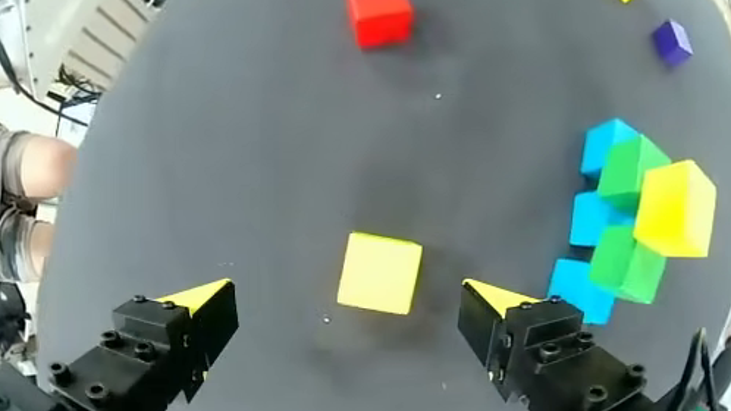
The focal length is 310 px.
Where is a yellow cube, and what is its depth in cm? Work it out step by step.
Location: (380, 266)
Edges: (344, 267), (416, 281)
Size in pixels = √((416 - 344)² + (281 - 267)²) = 73 px
Physical size ≈ 3.0 cm
Depth = focal length · physical size / size in pixels = 310 · 3.0 / 73 = 12.7 cm
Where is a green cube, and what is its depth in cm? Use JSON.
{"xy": [611, 260], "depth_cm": 10.2}
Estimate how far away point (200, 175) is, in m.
0.161
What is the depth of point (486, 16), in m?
0.168
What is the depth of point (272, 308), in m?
0.148
